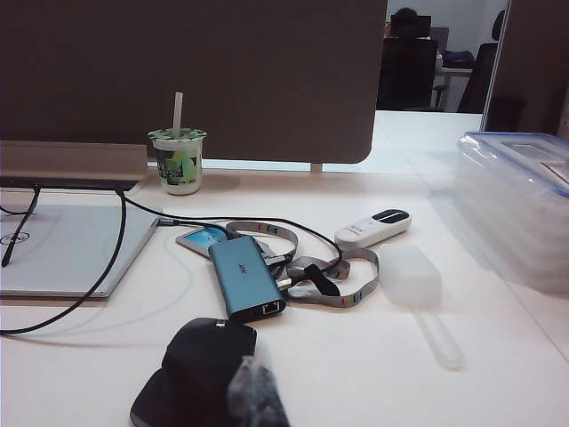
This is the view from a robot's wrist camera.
1. Give me the depth of the spot at [277, 280]. Use mm.
415 millimetres
2. How far from the camera would you say the spot at [324, 161] is? Use mm.
783 millimetres
3. The spot at [495, 346] and the spot at [309, 161]: which one is nearer to the camera?
the spot at [495, 346]
